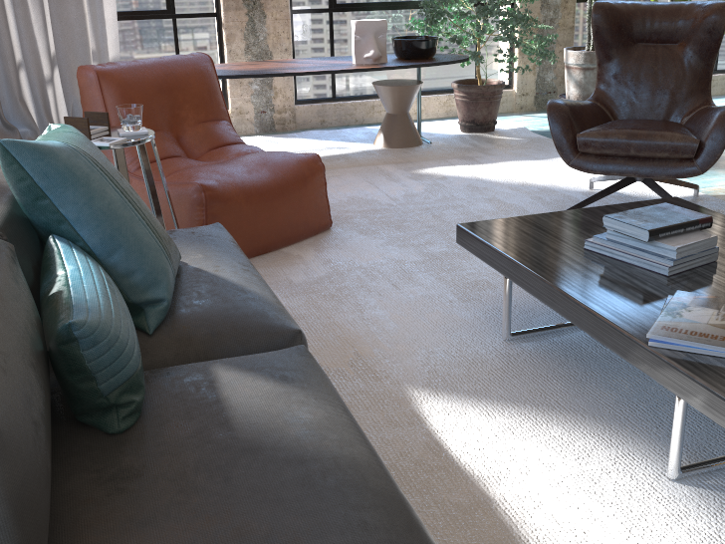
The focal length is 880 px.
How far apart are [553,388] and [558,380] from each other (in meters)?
0.06

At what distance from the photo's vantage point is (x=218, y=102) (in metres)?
4.16

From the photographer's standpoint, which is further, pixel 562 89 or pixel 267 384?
pixel 562 89

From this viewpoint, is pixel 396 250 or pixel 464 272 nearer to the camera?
pixel 464 272

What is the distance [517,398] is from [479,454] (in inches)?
12.6

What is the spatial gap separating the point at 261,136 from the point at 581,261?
3923mm

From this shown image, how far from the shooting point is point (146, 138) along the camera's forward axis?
3040mm

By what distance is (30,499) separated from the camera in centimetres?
118

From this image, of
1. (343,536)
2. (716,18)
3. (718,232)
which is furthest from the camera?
(716,18)

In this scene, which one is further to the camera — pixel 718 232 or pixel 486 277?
pixel 486 277

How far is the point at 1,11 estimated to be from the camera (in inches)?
210

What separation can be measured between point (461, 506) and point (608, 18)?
10.2ft

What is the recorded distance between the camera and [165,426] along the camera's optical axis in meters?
1.62

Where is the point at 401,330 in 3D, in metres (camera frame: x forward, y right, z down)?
(2.92, 0.13, 0.19)

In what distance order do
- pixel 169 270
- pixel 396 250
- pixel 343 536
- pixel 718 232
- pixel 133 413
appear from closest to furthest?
pixel 343 536, pixel 133 413, pixel 169 270, pixel 718 232, pixel 396 250

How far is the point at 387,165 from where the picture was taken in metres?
5.15

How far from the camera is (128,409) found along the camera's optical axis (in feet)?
5.33

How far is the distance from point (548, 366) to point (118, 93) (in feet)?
7.32

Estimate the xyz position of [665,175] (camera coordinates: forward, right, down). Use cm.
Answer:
(377, 131, -41)

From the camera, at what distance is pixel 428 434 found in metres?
2.28

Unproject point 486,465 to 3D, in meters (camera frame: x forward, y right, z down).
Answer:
(2.14, 0.30, 0.47)

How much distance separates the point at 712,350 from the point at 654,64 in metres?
2.72

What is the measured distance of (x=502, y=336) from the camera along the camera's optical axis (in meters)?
2.82
